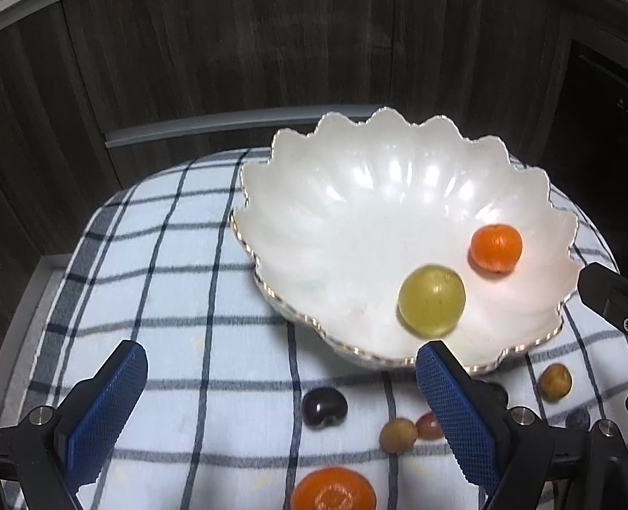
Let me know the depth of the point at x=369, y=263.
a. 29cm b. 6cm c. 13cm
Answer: a. 29cm
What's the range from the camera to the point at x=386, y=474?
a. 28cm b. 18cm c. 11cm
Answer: b. 18cm
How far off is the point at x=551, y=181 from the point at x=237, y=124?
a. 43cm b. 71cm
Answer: b. 71cm
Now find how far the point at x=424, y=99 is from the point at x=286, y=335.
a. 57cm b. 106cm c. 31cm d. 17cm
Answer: a. 57cm
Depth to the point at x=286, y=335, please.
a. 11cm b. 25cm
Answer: b. 25cm
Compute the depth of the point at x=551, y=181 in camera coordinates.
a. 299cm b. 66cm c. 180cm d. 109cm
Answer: b. 66cm
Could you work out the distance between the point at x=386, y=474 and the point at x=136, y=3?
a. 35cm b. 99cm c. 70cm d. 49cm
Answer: c. 70cm
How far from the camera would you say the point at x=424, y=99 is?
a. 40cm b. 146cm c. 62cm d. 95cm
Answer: c. 62cm
